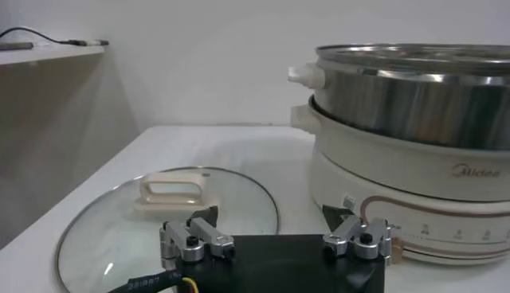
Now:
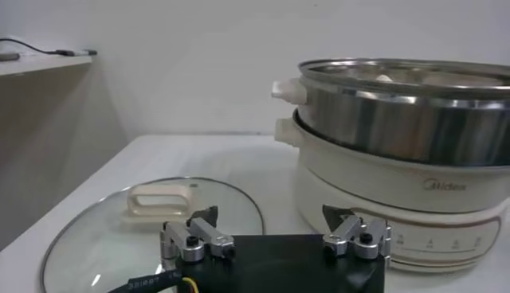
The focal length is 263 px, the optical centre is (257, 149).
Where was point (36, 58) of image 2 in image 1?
[49, 48]
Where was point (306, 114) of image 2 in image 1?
[323, 98]
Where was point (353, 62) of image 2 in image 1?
[372, 48]
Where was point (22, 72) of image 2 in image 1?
[34, 60]
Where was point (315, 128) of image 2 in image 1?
[333, 113]
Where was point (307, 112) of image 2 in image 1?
[324, 97]
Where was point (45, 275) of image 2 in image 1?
[60, 261]
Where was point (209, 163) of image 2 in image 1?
[221, 153]
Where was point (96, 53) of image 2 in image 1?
[107, 44]
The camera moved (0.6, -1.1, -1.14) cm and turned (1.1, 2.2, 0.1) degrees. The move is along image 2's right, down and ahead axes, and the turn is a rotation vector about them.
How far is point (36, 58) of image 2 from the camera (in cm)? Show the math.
In image 1: (49, 48)
Lens distortion: small
Without the rotation = (49, 48) rotated by (-1.1, -2.2, -0.1) degrees = (33, 51)
Disparity in y = 51 - 58 = -7 px, too small to triangulate
Depth by eye: about 52.6 cm
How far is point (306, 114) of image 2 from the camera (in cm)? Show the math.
In image 1: (323, 98)
Lens distortion: small
Without the rotation = (323, 98) rotated by (-1.1, -2.2, -0.1) degrees = (312, 104)
Disparity in y = 104 - 114 = -10 px
Pixels from centre = 104 - 149 = -45 px
Depth = (focal length * move down - pixels from centre * move ahead) / disparity = (263 * (-1.1) - (-45) * (-1.14)) / (-10) = (-289.3 - 51.3) / (-10) = -340.6 / (-10) = 34.1 cm
